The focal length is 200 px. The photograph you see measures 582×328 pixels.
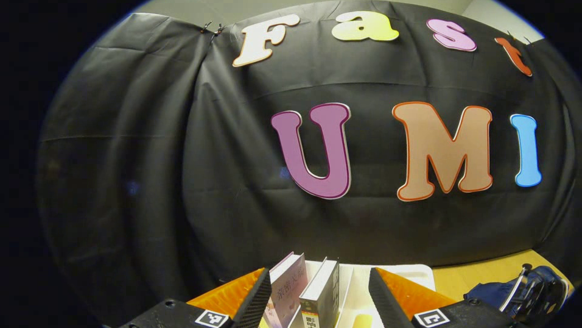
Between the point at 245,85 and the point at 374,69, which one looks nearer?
the point at 374,69

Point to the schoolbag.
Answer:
[516, 294]

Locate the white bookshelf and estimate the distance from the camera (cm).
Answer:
(357, 324), 28.8 cm

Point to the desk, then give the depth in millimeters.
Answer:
[467,281], 311 millimeters

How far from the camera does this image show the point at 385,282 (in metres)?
0.094

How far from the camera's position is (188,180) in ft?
1.931

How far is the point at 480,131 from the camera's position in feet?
1.183

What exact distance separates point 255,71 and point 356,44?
1.240 feet

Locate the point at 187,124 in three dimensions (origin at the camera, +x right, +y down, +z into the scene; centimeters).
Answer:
(-38.9, -17.6, 64.0)

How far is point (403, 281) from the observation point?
89 mm

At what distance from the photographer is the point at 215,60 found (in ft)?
2.514

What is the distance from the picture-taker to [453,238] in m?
0.412

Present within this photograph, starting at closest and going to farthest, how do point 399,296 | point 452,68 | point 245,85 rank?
point 399,296, point 452,68, point 245,85

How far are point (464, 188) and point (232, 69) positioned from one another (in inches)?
38.30

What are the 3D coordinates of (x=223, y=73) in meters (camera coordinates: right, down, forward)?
(-0.302, -0.445, 0.723)

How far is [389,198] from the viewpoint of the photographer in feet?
1.602

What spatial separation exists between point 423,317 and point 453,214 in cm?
57.6

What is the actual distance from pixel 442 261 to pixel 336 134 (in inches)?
23.71

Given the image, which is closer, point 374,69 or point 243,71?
point 374,69

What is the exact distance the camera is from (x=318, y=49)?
57.3 cm
